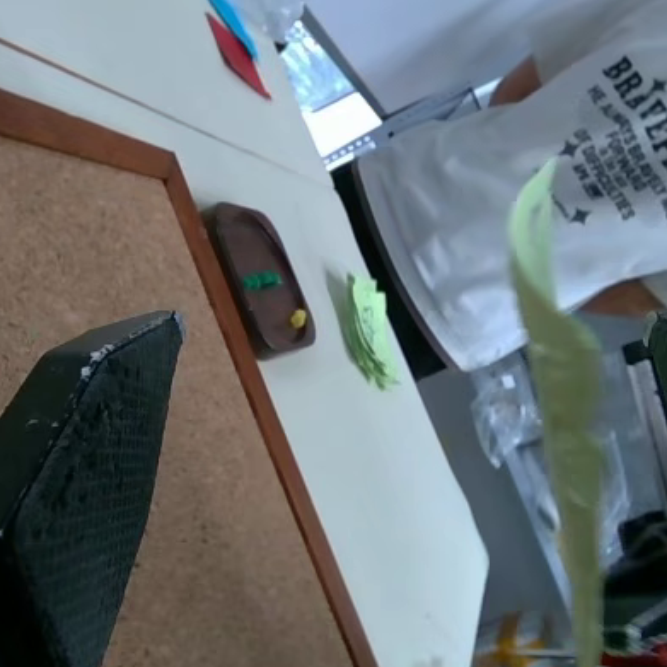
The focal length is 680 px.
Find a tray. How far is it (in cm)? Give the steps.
Location: (236, 239)
Edge pixels: (231, 203), (290, 352)
Size in the image = √((290 - 231)² + (352 - 203)²) = 160 px
Actual size ≈ 8.8 cm
Depth = focal length · actual size / size in the image = 680 · 8.8 / 160 = 37.4 cm
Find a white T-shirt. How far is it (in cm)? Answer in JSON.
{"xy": [626, 200], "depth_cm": 85.9}
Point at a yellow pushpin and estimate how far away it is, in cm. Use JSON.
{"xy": [297, 318], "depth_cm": 38.9}
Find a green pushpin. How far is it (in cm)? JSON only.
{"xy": [260, 282], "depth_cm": 36.3}
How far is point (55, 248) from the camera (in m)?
0.216
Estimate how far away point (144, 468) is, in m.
0.088
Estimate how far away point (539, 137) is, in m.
0.889
